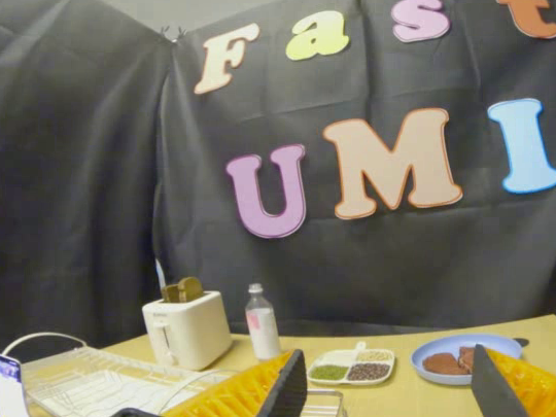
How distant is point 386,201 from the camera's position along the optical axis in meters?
0.897

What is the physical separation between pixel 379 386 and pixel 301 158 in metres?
0.769

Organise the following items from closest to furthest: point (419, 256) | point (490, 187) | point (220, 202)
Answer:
point (490, 187) < point (419, 256) < point (220, 202)

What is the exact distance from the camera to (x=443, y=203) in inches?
32.15

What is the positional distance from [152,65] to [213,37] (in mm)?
292

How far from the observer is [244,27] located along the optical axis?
1.234 metres

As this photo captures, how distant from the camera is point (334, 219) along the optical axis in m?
0.969

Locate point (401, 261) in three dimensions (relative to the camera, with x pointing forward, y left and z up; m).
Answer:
(0.866, -0.331, -0.166)

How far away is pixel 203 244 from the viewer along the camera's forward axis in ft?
3.754

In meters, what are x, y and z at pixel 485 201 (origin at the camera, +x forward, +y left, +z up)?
(0.757, -0.533, 0.026)

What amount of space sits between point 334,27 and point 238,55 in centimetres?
38.8

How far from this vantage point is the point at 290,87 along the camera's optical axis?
108.8cm

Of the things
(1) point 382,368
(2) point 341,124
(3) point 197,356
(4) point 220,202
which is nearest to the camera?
(1) point 382,368

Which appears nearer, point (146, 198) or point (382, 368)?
point (382, 368)

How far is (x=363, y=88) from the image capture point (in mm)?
965

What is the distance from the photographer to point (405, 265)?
86.0cm

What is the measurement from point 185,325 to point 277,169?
0.619 metres

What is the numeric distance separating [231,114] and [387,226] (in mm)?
709

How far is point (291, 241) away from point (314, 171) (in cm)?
25.1

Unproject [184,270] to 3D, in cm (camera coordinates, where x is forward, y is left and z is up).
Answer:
(115.8, 34.3, -23.8)

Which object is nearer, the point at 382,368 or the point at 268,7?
the point at 382,368

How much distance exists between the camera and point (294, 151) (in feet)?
3.430

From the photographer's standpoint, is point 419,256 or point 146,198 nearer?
point 419,256
